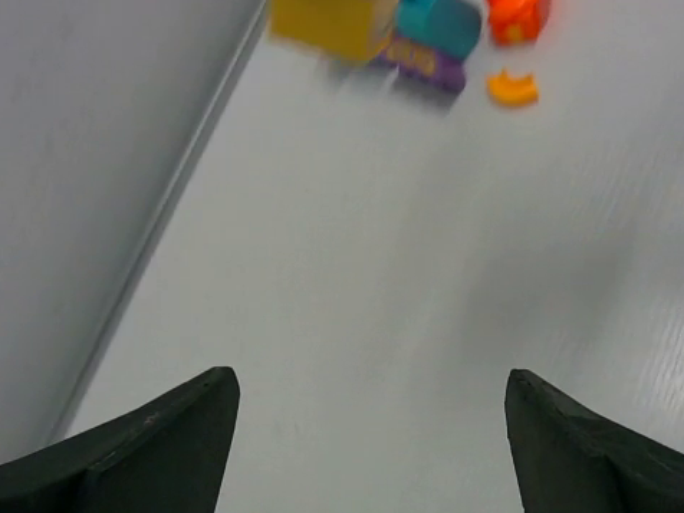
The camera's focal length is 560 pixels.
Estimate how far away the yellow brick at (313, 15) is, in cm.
17.3
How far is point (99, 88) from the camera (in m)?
0.505
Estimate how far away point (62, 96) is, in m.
0.483
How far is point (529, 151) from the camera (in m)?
0.374
